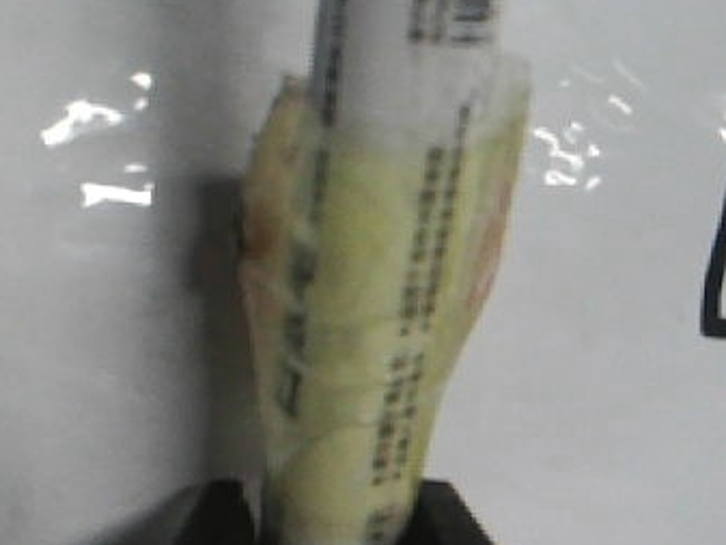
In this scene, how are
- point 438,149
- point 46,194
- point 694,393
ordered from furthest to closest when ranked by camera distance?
point 694,393
point 46,194
point 438,149

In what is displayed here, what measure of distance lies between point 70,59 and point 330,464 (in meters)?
0.05

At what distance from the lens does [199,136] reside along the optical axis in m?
0.12

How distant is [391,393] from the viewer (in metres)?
0.10

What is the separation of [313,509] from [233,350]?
2.7 cm

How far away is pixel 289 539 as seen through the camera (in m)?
0.11

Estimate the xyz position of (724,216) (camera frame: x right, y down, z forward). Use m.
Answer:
(0.052, -0.008, 0.154)

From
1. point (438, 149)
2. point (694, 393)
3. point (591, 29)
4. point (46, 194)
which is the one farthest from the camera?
point (694, 393)

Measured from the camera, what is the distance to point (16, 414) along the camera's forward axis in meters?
0.12

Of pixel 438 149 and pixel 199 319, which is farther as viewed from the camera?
pixel 199 319

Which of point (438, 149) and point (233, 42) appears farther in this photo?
point (233, 42)

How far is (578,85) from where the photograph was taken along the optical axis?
0.14 m

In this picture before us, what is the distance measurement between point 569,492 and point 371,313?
2.83 inches

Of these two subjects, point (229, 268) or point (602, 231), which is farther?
point (602, 231)

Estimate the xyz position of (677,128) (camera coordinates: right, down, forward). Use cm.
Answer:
(4.3, -2.0, 14.6)

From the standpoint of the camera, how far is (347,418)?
102mm

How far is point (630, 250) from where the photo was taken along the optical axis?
149 mm

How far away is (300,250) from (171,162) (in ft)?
0.09

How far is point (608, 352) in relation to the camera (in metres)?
0.15

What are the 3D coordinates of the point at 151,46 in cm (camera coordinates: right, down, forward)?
(-2.3, -2.4, 11.3)

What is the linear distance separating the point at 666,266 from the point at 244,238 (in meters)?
0.07

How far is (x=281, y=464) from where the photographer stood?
107 mm
